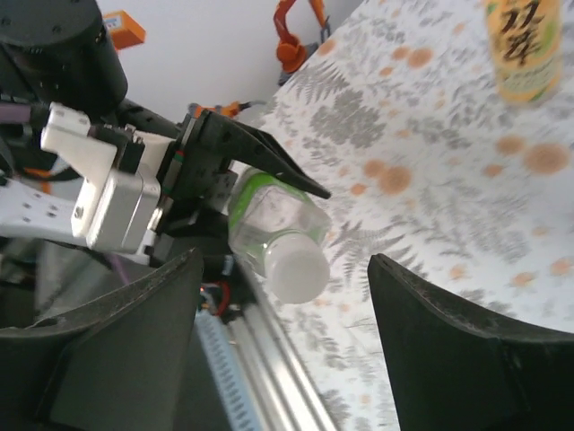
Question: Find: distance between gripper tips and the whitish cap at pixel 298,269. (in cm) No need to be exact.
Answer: 3 centimetres

